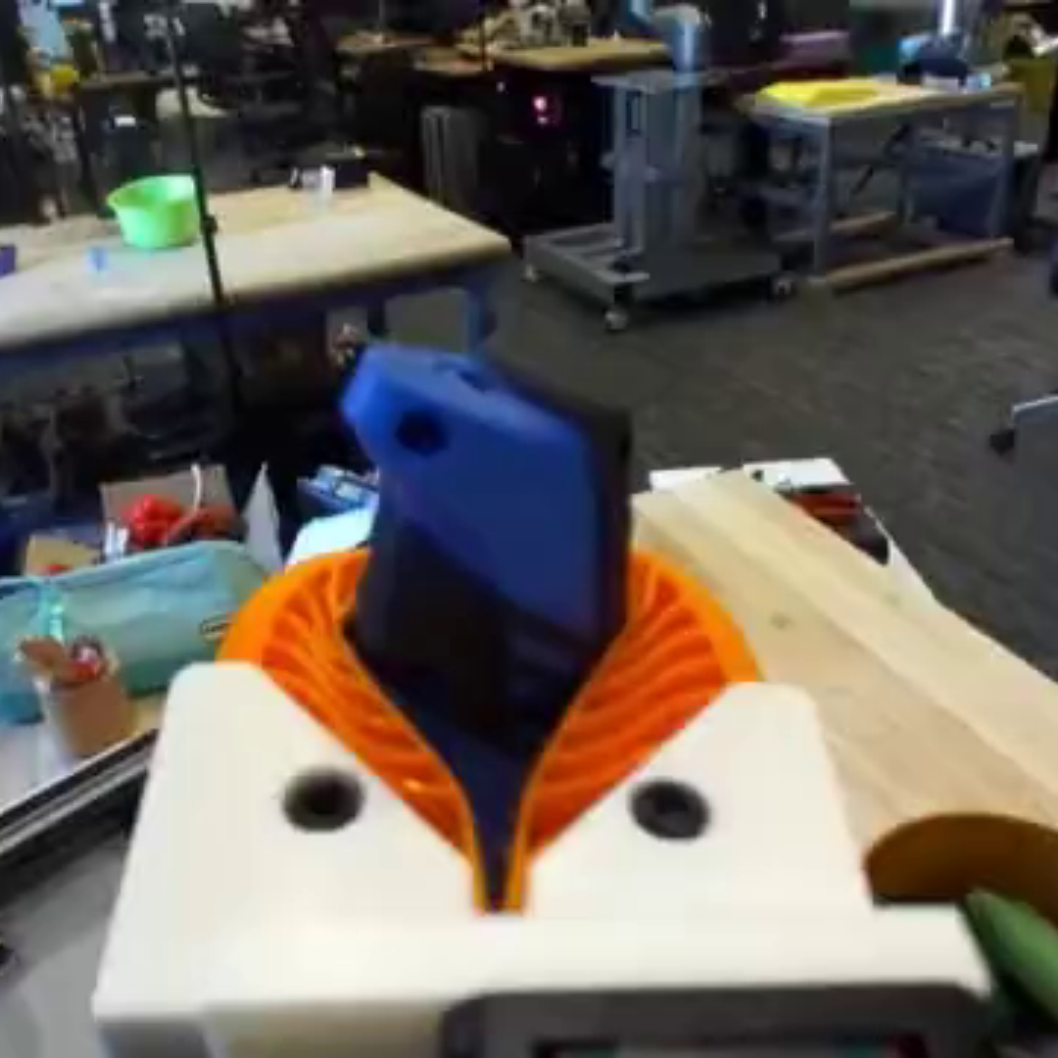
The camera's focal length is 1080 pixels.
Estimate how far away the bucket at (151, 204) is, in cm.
254.4
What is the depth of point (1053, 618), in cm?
225.2
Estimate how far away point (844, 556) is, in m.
0.91
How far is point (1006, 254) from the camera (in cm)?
445.1
